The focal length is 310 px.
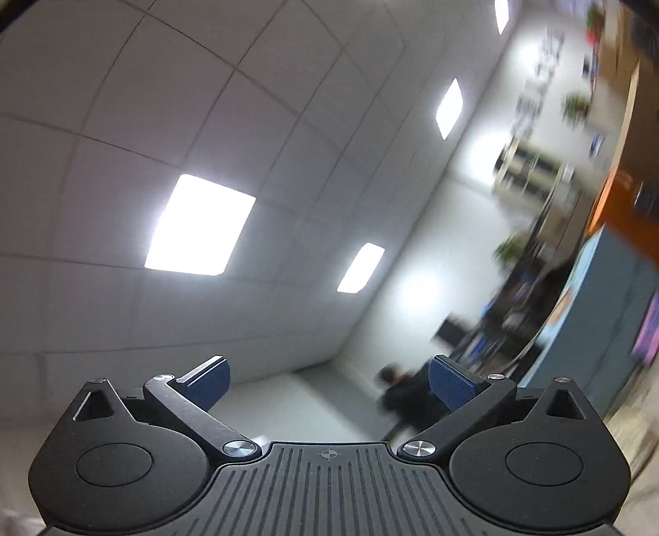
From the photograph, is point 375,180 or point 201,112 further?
point 375,180

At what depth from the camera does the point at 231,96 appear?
1.343 meters

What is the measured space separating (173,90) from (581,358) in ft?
5.833

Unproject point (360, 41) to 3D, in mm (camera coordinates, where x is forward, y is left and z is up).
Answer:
(1662, -209, 1709)

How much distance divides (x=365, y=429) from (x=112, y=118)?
3.803m

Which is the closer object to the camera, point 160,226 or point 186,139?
point 186,139

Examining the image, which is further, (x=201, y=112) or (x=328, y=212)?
(x=328, y=212)

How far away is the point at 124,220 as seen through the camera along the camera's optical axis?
4.224 ft

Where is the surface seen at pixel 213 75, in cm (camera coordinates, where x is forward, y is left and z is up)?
(118.6, 57.8, 103.2)

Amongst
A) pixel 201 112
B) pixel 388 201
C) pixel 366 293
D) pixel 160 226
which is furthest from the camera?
pixel 366 293

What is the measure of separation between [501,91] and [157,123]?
4626mm

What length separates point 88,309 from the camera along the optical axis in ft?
4.405

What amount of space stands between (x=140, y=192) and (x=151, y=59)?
2.176ft

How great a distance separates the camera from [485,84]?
3474mm

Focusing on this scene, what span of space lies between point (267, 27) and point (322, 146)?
1017 millimetres

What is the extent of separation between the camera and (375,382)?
4416 millimetres

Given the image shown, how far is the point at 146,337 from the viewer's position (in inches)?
71.75

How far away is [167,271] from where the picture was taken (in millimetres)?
1701

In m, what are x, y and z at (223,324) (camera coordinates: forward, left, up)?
(2.411, 0.882, -0.332)

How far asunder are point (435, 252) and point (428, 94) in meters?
2.157

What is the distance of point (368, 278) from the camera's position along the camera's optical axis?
404.7cm

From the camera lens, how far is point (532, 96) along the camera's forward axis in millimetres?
3190

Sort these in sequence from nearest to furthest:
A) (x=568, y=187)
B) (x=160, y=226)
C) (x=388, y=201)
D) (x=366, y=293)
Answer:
(x=160, y=226) < (x=568, y=187) < (x=388, y=201) < (x=366, y=293)
